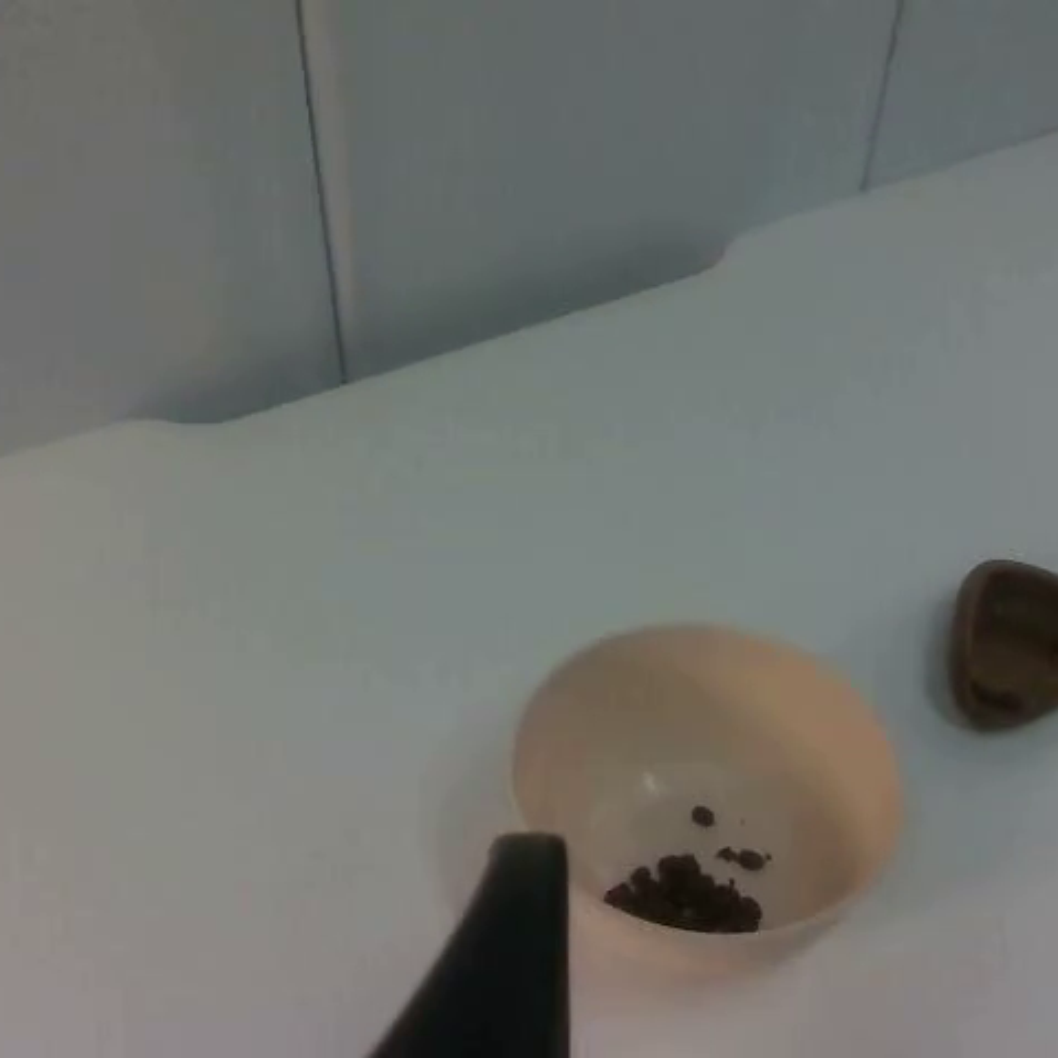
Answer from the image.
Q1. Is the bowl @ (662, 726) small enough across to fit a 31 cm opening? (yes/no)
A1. Yes

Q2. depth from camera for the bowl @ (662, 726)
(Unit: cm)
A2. 57.0 cm

